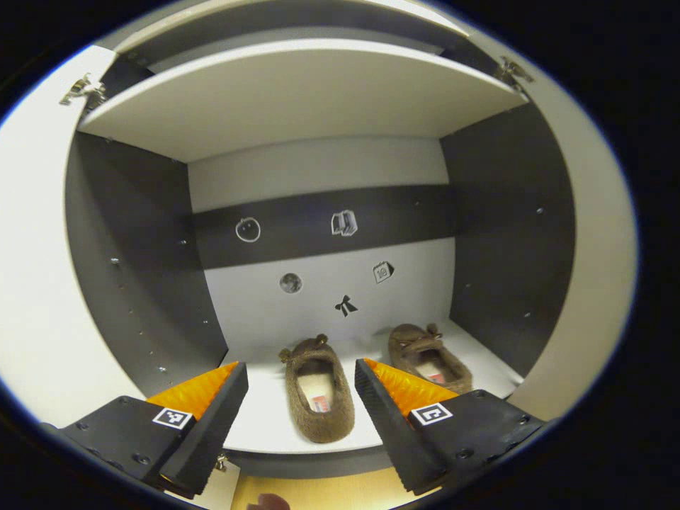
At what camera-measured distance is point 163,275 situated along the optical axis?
23.2cm

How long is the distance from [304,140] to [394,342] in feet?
1.347

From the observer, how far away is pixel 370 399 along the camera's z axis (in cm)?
10.5

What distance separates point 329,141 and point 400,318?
16.37 inches

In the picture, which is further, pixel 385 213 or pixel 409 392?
pixel 385 213

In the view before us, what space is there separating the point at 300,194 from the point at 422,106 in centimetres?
25.9

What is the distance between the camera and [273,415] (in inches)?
9.05

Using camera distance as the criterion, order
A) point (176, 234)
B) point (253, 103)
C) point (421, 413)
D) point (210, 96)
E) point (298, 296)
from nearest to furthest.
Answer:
point (421, 413) < point (210, 96) < point (253, 103) < point (176, 234) < point (298, 296)

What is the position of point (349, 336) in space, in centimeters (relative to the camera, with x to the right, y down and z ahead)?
(2.5, 19.2, 44.4)

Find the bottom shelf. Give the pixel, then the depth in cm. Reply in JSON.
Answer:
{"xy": [270, 418], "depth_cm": 22.3}

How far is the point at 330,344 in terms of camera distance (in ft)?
1.407

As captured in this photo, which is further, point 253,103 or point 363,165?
point 363,165

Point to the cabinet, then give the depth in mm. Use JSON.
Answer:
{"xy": [142, 283], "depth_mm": 184}

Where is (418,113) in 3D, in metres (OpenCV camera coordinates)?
(0.128, -0.233, 0.260)

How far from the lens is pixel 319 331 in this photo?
43.1 cm

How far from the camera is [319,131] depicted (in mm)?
315

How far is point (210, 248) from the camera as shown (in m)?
0.358

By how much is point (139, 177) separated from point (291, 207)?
0.819ft

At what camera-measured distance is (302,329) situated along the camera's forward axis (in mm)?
423
